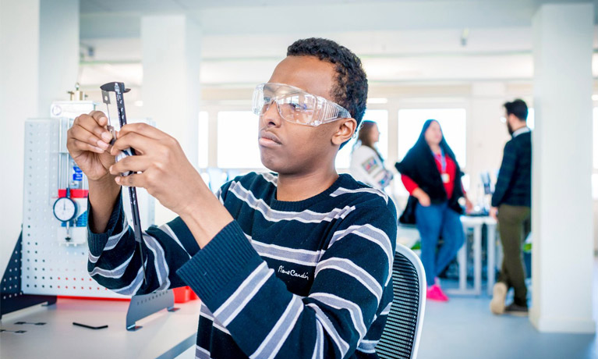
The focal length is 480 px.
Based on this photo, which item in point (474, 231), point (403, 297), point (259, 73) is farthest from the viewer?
point (259, 73)

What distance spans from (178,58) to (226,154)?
5.31 metres

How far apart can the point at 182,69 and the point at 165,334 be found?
345 cm

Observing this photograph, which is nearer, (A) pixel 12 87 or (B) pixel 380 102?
(A) pixel 12 87

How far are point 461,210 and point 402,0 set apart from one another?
191cm

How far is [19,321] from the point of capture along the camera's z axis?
53.0 inches

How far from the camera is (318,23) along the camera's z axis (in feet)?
14.8

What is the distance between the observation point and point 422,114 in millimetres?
8656

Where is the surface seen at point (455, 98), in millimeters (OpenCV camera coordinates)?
(2723, -1402, 8422)

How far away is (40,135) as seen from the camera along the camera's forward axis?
4.94 feet

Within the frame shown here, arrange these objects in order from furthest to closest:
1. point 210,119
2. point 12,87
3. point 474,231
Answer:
point 210,119 > point 474,231 > point 12,87

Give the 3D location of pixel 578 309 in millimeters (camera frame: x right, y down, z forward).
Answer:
(2100, 977, 3646)

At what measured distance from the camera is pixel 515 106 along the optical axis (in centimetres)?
401

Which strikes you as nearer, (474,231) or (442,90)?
(474,231)

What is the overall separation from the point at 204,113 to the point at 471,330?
7090 millimetres

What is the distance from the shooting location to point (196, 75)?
15.1 feet

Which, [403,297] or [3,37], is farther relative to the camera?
[3,37]

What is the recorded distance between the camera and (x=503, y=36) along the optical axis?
5.49m

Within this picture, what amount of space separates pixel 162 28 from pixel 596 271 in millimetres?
5784

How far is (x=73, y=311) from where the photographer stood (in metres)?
1.46

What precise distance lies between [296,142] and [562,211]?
3347 millimetres

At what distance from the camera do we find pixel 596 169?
8.02 m

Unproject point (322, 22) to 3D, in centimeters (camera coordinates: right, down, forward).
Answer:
(22, -145, 446)
